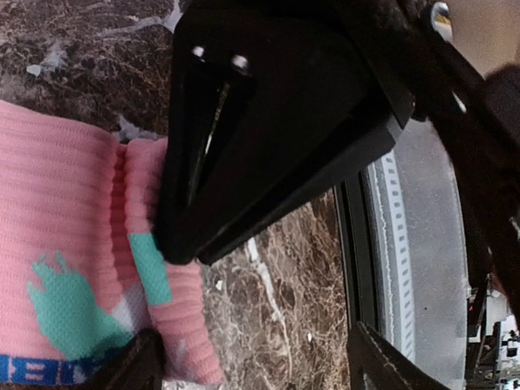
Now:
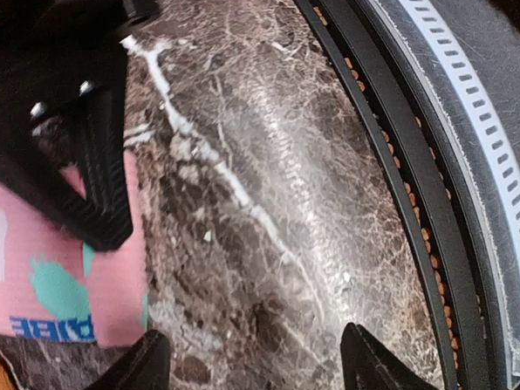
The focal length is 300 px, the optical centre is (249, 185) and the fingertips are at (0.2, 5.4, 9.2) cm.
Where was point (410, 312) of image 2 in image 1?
[340, 370]
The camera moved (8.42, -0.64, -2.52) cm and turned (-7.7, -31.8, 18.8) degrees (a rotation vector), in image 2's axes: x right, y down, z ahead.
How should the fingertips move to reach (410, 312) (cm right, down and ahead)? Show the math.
Match in image 1: (340, 370)
Lens distortion: noticeable, but triangulation still works here
Corrected for the turn = (340, 370) rotated by (7.7, 31.8, -18.8) degrees = (653, 307)
Disparity in x = 653 - 410 = 243 px
Pixels from centre = 653 - 249 = 404 px
Depth = (focal length × move right - pixels from centre × move ahead) / disparity = (300 × 8.42 - 404 × (-2.52)) / 243 = (2526 - (-1018.08)) / 243 = 3544.08 / 243 = 14.6 cm
Right of the camera ≈ 9.4 cm
Down from the camera ≈ 7.4 cm
Offset = (right, down, depth) - fingertips = (9.4, 7.4, 14.6) - (0.2, 5.4, 9.2) = (9.2, 2.0, 5.4) cm
Between the fingers? no
